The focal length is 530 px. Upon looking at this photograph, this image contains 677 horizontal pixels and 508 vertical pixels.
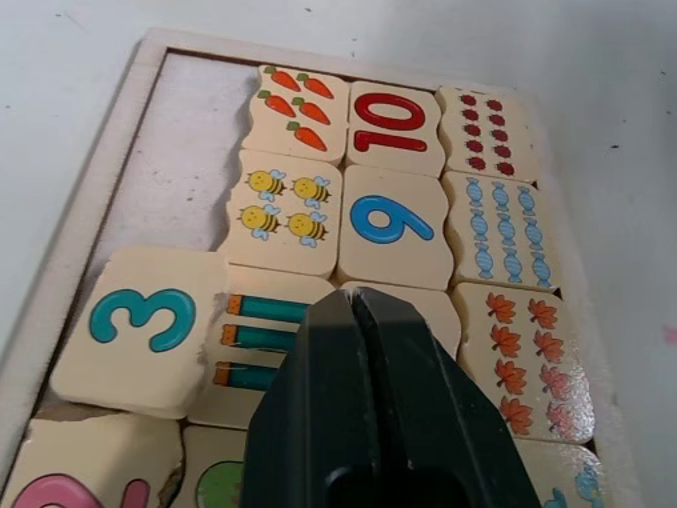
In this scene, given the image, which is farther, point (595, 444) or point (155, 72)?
point (155, 72)

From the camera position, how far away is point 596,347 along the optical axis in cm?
12.7

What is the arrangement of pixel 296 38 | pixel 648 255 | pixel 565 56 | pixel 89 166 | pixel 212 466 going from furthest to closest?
pixel 565 56, pixel 296 38, pixel 648 255, pixel 89 166, pixel 212 466

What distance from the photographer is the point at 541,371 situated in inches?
4.65

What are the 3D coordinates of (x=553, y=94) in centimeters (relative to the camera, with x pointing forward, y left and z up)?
(18.1, -7.3, 5.4)

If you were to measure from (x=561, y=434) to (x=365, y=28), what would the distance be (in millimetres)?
141

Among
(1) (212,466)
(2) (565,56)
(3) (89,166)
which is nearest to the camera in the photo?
(1) (212,466)

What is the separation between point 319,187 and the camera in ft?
0.443

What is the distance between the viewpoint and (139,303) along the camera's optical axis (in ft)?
0.346

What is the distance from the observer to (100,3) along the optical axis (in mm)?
165

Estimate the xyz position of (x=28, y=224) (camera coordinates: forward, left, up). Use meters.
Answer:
(0.116, 0.071, 0.007)

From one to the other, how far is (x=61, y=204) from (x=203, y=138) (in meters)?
0.041

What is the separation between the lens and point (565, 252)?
5.58 inches

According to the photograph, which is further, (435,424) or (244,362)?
(244,362)

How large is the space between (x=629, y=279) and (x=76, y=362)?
13.5 centimetres

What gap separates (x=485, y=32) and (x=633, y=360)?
0.127 metres

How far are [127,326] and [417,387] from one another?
63 mm

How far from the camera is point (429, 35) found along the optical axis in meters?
0.187

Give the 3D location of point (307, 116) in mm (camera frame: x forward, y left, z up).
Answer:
(148, 9, 39)

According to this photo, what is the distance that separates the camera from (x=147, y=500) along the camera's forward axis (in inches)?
3.47

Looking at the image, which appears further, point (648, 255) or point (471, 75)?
point (471, 75)

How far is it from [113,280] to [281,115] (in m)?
0.067

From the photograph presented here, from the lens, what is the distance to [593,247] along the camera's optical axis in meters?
0.145
